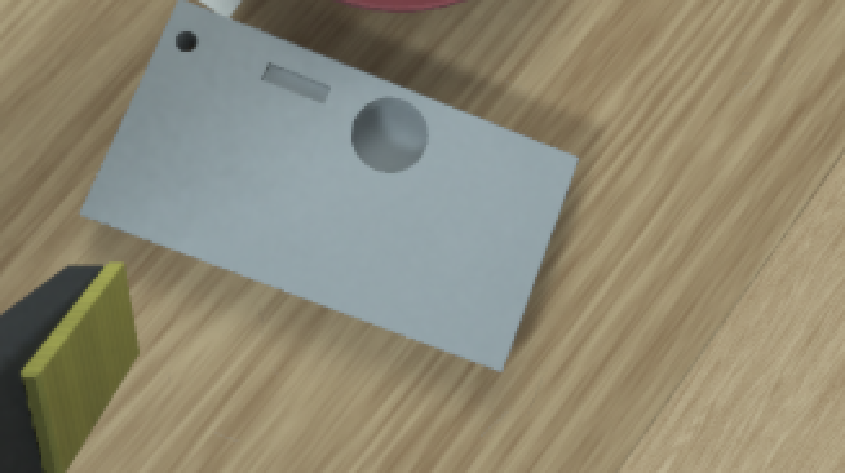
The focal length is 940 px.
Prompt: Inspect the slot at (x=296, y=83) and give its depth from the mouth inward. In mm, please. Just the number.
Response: 5

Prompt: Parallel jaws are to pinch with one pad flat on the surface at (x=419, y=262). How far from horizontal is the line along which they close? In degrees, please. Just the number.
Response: 90

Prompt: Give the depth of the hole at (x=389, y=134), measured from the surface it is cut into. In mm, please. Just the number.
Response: 17

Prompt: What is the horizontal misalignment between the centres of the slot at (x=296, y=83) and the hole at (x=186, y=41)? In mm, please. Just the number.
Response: 51

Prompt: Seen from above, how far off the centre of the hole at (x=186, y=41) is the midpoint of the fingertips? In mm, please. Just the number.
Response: 148

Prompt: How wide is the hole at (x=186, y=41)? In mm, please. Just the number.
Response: 10

